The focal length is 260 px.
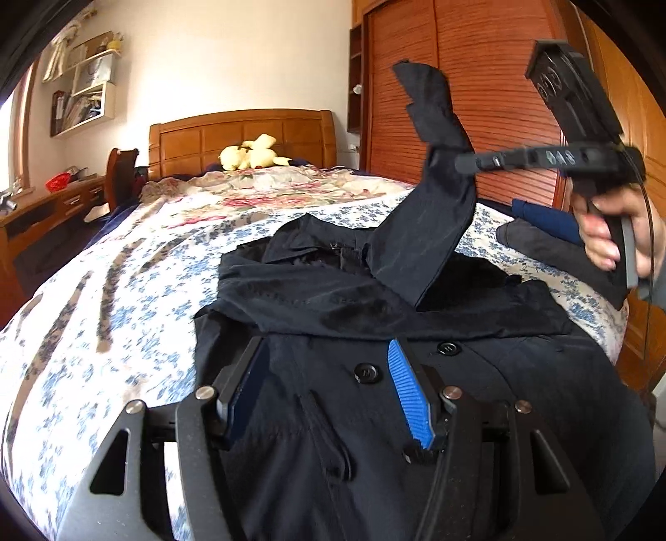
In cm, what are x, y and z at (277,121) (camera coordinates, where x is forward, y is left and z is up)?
(165.4, 40.5, 117.0)

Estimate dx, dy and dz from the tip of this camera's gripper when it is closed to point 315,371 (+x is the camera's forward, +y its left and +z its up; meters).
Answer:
(0.087, 0.013, -0.050)

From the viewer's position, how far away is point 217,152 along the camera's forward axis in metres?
1.540

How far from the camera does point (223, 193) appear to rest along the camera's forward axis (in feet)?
3.762

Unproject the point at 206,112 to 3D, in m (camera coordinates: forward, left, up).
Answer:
(1.458, 0.931, 1.229)

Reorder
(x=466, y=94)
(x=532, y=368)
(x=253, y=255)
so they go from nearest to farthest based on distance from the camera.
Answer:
(x=532, y=368), (x=253, y=255), (x=466, y=94)

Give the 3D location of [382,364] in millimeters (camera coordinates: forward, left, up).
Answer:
(221, -47, -81)

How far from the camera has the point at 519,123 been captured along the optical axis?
631 mm

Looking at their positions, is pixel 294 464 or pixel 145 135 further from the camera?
pixel 145 135

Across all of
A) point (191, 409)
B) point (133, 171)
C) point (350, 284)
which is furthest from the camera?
point (133, 171)

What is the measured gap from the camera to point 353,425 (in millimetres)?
161

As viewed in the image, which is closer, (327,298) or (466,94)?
(327,298)

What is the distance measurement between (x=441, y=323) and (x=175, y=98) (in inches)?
84.63

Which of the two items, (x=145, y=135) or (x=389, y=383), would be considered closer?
(x=389, y=383)

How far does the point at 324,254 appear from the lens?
46.8cm

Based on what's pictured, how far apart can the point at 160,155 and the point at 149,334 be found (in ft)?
5.751

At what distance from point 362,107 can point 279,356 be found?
181.8 cm

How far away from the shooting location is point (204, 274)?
16.59 inches

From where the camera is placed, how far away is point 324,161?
1.885 m

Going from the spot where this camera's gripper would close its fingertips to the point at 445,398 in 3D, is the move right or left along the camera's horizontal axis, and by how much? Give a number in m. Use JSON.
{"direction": "right", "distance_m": 0.038}

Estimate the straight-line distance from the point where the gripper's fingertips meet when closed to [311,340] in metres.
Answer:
0.134

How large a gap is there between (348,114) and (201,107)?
1.223 metres

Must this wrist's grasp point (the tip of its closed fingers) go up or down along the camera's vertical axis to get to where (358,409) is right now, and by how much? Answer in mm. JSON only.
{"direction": "down", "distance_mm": 66}

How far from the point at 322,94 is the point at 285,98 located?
319 millimetres

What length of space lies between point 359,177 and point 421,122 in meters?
1.122

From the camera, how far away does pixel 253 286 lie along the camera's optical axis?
0.328 meters

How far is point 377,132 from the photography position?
59.52 inches
